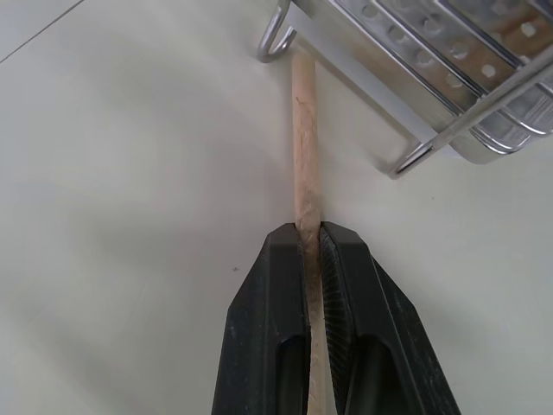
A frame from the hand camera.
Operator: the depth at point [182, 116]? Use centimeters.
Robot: 11.3
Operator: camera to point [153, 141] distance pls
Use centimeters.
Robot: 11.1
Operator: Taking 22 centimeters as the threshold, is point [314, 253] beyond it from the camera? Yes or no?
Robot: no
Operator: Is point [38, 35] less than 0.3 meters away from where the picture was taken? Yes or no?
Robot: yes
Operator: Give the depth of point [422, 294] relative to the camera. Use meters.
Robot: 0.102
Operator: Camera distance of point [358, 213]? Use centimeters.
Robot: 10.5
